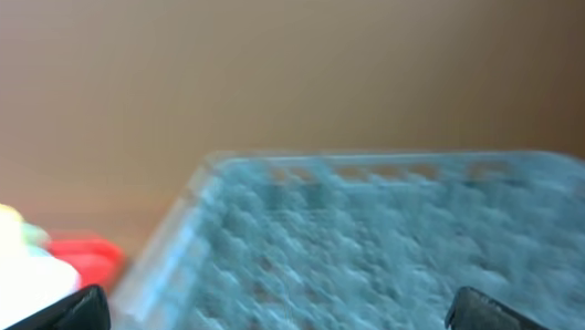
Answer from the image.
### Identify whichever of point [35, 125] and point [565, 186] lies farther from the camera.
point [35, 125]

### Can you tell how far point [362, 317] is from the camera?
0.344m

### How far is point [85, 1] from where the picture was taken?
0.548m

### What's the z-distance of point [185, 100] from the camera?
0.595m

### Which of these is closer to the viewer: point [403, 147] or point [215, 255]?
point [215, 255]

